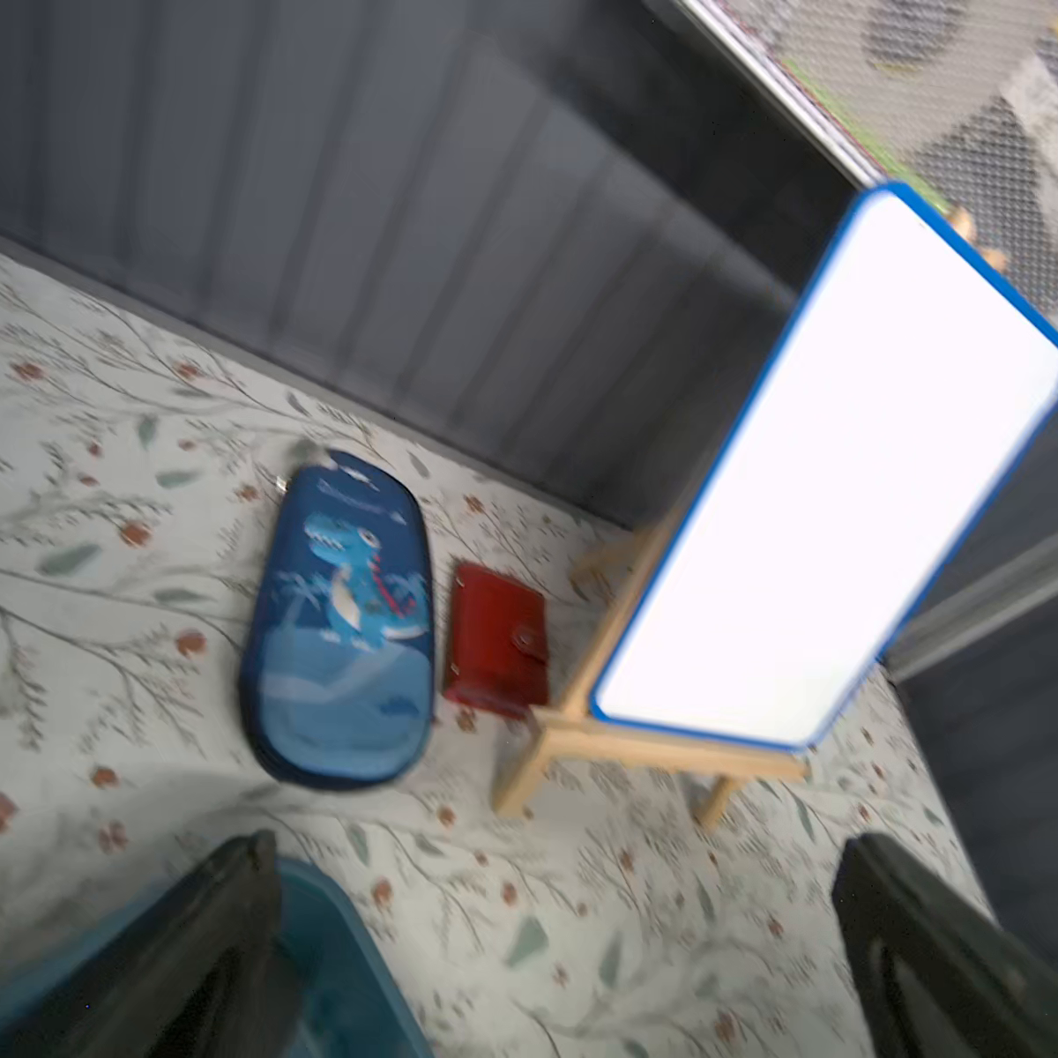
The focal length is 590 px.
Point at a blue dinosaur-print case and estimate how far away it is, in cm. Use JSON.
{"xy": [334, 677], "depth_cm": 33.1}
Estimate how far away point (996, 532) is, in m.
0.712
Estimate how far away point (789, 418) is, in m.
0.302
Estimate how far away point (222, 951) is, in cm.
8.2
